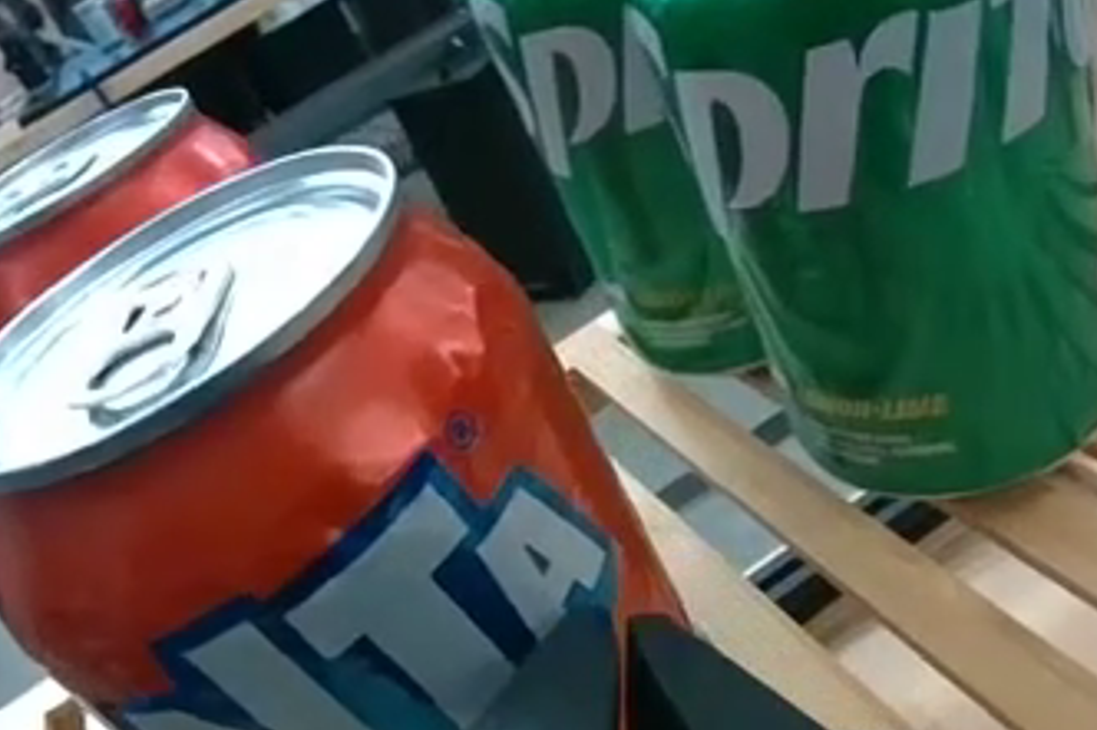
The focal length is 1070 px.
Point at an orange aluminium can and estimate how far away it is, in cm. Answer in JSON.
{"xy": [265, 444], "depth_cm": 10.0}
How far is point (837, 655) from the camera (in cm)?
20.6
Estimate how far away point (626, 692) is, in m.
0.094
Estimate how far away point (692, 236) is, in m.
0.233
